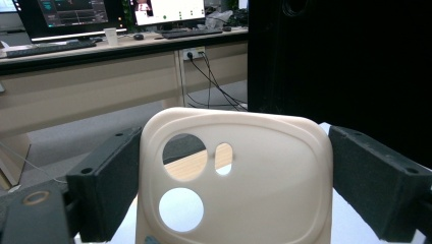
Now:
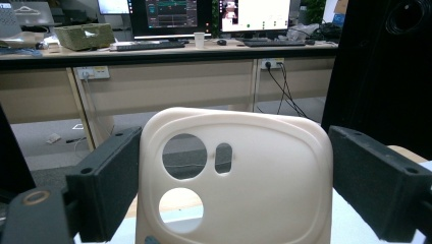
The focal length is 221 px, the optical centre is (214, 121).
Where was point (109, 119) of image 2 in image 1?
[21, 138]
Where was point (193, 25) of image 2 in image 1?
[103, 21]
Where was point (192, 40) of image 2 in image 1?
[104, 37]
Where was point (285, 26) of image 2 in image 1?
[202, 15]
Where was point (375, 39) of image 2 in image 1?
[277, 21]
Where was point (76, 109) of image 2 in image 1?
out of view
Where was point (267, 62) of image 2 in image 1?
[188, 53]
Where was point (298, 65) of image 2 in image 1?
[219, 52]
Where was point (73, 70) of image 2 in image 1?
out of view
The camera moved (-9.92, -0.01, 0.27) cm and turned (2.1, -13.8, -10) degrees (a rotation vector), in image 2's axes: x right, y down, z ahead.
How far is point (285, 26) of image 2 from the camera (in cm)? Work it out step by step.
In image 1: (202, 15)
Lens distortion: small
Without the rotation = (202, 15) rotated by (-2.1, 13.8, 10) degrees = (273, 26)
Parallax in x = 273 - 285 = -12 px
Pixels from centre = 273 - 214 = 59 px
Depth = (focal length · move right - pixels from centre · move ahead) / parallax = (221 · (-9.92) - 59 · 0.27) / (-12) = (-2192.32 - 15.93) / (-12) = -2208.25 / (-12) = 184.0 cm
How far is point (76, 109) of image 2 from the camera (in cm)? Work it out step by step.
In image 1: out of view, so can't triangulate
Estimated depth ≈ 145.3 cm
